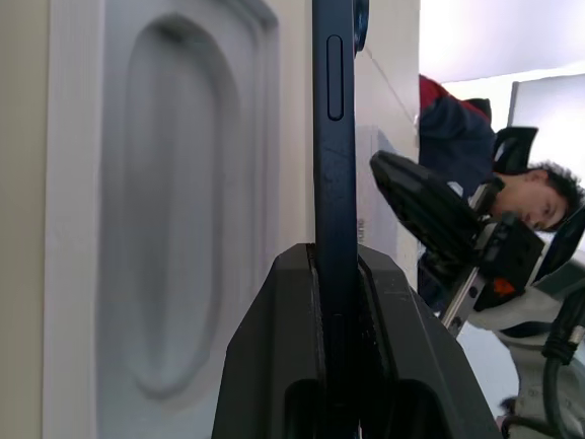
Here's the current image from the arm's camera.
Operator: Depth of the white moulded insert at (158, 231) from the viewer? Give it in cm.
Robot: Approximately 14.1 centimetres.
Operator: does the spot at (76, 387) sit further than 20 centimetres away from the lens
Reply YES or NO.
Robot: NO
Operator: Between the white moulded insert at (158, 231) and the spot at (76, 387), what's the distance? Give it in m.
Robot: Roughly 0.055 metres.
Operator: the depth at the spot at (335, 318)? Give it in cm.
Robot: 7.6 centimetres from the camera.
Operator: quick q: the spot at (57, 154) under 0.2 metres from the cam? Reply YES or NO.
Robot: YES
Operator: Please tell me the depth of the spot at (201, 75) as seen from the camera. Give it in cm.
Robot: Estimated at 16.4 centimetres.
